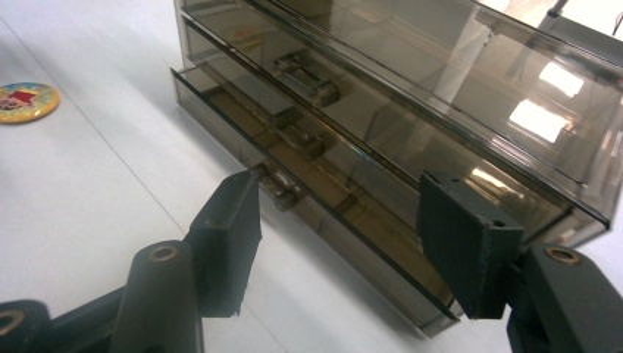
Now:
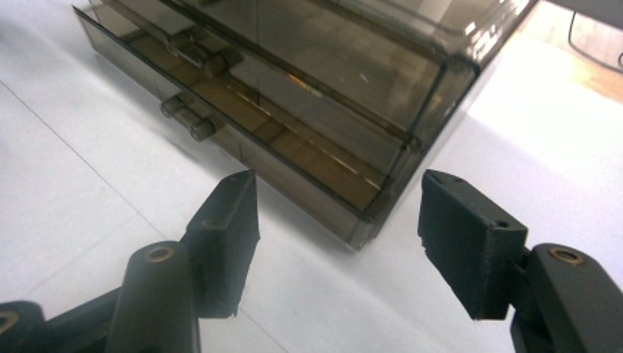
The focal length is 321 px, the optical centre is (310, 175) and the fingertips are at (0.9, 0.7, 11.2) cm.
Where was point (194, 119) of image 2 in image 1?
[278, 190]
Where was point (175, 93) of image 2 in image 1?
[260, 160]
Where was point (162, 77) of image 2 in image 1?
[248, 142]
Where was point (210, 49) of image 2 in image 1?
[308, 132]
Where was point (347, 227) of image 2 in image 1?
[419, 311]
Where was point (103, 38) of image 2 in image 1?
[188, 94]
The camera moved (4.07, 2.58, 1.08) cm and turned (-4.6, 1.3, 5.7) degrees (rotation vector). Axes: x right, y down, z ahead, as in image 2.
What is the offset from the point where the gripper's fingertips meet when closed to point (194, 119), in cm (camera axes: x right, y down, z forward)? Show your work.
In image 1: (278, 190)
Lens distortion: small
Corrected for the turn = (278, 190) rotated by (4.6, -1.3, -5.7) degrees = (271, 168)
Disparity in x = 271 - 194 = 77 px
Pixels from centre = 271 - 310 = -39 px
Depth = (focal length · move right - pixels from centre · move ahead) / disparity = (321 · 4.07 - (-39) · 1.08) / 77 = (1306.47 - (-42.12)) / 77 = 1348.59 / 77 = 17.5 cm
Right of the camera = (x - centre x) · depth / focal length = (194 - 310) · 17.5 / 321 = -6.3 cm
Down from the camera = (y - centre y) · depth / focal length = (119 - 175) · 17.5 / 321 = -3.1 cm
From the fingertips = (right, down, depth) - fingertips = (-6.3, -3.1, 17.5) - (0.9, 0.7, 11.2) = (-7.2, -3.8, 6.3) cm
Would the fingertips close on that exact spot? no
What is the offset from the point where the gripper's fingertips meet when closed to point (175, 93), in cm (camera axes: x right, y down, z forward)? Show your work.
In image 1: (260, 160)
Lens distortion: small
Corrected for the turn = (260, 160) rotated by (4.6, -1.3, -5.7) degrees = (250, 139)
Disparity in x = 250 - 175 = 75 px
Pixels from centre = 250 - 310 = -60 px
Depth = (focal length · move right - pixels from centre · move ahead) / disparity = (321 · 4.07 - (-60) · 1.08) / 75 = (1306.47 - (-64.8)) / 75 = 1371.27 / 75 = 18.3 cm
Right of the camera = (x - centre x) · depth / focal length = (175 - 310) · 18.3 / 321 = -7.7 cm
Down from the camera = (y - centre y) · depth / focal length = (93 - 175) · 18.3 / 321 = -4.7 cm
From the fingertips = (right, down, depth) - fingertips = (-7.7, -4.7, 18.3) - (0.9, 0.7, 11.2) = (-8.6, -5.4, 7.1) cm
Would the fingertips close on that exact spot? no
